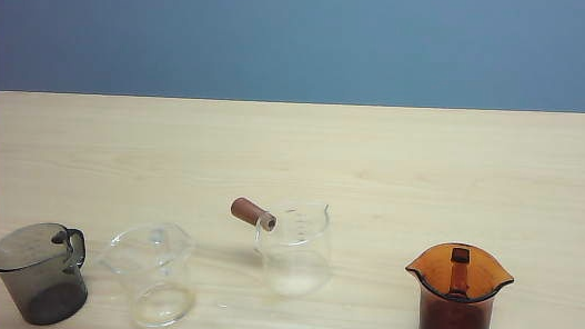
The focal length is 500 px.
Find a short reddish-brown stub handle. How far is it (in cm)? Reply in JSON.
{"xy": [254, 215], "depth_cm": 44.1}
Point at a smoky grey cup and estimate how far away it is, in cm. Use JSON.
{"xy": [37, 271], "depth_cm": 37.8}
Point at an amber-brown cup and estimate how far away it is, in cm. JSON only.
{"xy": [459, 298], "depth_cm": 33.1}
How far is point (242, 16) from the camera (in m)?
0.878
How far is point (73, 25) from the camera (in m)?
0.918
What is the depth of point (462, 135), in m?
0.655
